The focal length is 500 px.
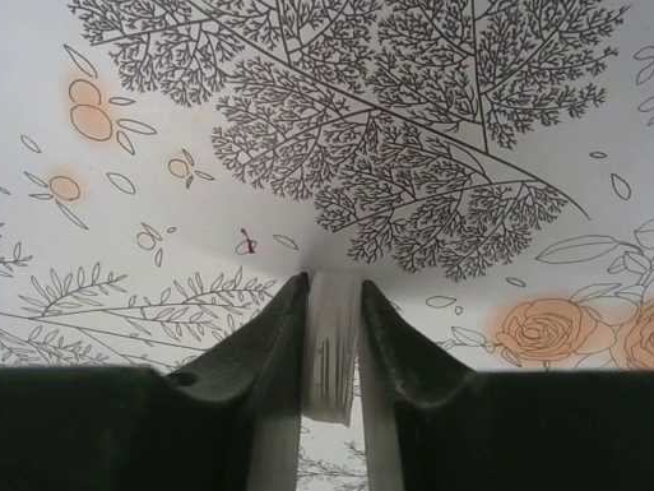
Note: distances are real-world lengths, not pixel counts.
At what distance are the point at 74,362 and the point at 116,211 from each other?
7.5 centimetres

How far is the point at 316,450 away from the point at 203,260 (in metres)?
0.096

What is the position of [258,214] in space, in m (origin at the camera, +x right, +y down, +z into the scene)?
(-0.019, -0.009, 0.140)

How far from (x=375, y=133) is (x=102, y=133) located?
0.071 metres

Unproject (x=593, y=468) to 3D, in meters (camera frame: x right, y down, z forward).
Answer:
(0.017, 0.014, 0.031)

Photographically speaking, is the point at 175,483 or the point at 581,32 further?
the point at 581,32

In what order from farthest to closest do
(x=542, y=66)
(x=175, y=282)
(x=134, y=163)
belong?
(x=175, y=282), (x=134, y=163), (x=542, y=66)

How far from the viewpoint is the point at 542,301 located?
5.73 inches

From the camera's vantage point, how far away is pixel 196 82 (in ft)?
0.393

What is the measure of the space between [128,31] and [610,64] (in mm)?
109

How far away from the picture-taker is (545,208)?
128 millimetres

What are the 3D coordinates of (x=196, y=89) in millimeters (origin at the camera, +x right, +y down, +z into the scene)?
(-32, -38, 121)

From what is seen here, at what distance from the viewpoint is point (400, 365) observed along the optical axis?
8.3cm

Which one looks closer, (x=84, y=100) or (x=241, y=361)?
(x=241, y=361)

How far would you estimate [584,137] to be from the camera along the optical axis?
0.381ft

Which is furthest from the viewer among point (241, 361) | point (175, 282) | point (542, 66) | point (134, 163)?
point (175, 282)

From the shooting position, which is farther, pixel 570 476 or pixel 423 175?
pixel 423 175

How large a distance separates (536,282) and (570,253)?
13 millimetres

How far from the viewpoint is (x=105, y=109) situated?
12.6cm

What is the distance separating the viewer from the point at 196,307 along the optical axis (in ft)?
0.535

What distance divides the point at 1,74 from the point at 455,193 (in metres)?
0.119

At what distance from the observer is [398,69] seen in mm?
112

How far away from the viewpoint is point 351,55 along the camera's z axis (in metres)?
0.112
